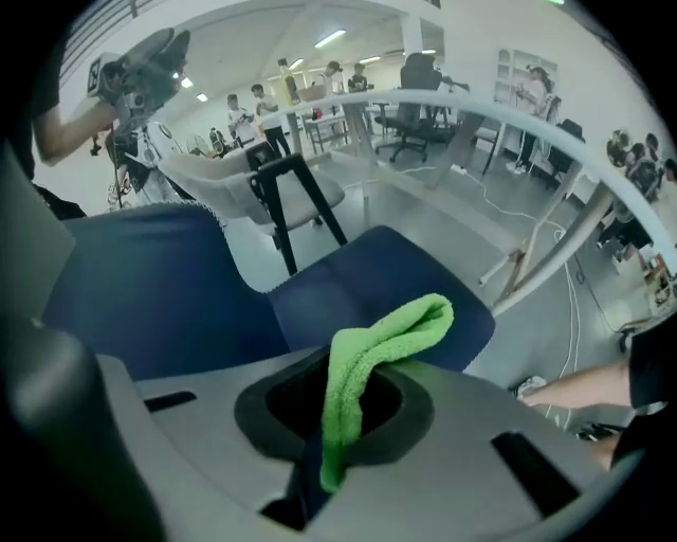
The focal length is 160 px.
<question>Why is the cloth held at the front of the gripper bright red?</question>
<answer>The cloth is actually green, not red.</answer>
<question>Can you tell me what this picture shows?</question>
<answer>A fisheye view from a gripper shows a green cloth in front of a dark blue surface, with chairs, a curved table edge and several people in a bright, white-walled room behind.</answer>
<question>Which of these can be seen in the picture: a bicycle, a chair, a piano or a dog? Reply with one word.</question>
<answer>Chair</answer>
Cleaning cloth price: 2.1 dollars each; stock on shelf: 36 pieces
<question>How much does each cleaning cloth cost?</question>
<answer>Each cleaning cloth costs 2.1 dollars.</answer>
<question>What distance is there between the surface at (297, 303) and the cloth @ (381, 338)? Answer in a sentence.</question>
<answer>I'd say 28 cm.</answer>
